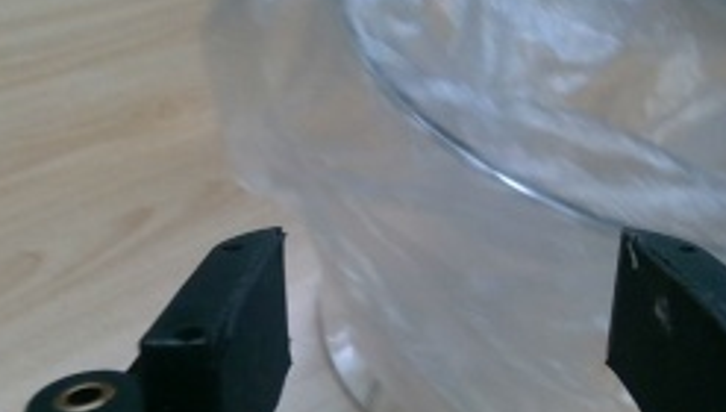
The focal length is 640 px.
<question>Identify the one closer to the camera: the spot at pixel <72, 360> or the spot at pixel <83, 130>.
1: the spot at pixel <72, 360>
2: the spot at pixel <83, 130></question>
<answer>1</answer>
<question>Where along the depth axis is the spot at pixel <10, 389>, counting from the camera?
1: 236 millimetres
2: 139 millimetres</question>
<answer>1</answer>
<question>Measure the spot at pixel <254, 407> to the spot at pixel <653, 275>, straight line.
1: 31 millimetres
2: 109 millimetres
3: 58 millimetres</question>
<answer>3</answer>
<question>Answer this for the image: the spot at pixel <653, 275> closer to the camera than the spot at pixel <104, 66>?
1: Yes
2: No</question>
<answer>1</answer>
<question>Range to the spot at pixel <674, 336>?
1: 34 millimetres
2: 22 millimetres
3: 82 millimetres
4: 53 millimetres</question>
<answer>3</answer>
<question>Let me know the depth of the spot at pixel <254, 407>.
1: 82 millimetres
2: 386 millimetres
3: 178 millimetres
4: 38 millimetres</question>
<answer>1</answer>
